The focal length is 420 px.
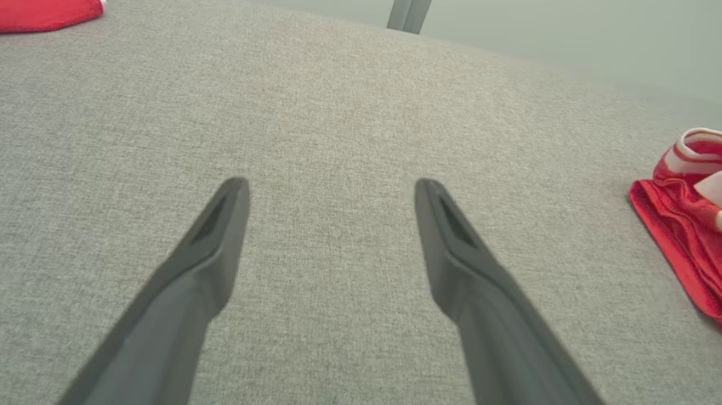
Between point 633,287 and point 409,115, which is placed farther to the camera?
point 409,115

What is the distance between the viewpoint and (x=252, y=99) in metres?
0.269

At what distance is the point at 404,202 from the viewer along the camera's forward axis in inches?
9.38

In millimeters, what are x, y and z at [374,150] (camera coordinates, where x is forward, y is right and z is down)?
(263, 9, -33)

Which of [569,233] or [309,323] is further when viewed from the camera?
[569,233]

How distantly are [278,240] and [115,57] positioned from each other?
0.189m

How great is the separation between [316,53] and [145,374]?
0.320m

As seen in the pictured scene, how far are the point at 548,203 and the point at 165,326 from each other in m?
0.253

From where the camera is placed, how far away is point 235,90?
271 millimetres

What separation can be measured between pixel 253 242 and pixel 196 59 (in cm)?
17.0

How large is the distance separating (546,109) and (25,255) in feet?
1.241

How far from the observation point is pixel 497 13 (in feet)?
2.552

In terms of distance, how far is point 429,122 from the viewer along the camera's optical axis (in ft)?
0.990

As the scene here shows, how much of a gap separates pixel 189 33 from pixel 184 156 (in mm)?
153

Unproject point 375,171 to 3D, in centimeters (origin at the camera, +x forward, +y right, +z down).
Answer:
(25.0, 0.9, -1.9)

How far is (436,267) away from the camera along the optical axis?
0.089 meters

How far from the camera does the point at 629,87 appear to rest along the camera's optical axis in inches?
19.91

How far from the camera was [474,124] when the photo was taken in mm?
316

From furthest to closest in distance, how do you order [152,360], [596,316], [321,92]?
1. [321,92]
2. [596,316]
3. [152,360]

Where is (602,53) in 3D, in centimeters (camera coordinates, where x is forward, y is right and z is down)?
(85.4, 48.6, -30.2)

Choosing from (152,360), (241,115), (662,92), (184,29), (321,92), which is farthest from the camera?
(662,92)

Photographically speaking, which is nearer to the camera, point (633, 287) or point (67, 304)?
point (67, 304)

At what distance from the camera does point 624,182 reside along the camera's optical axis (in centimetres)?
31.3
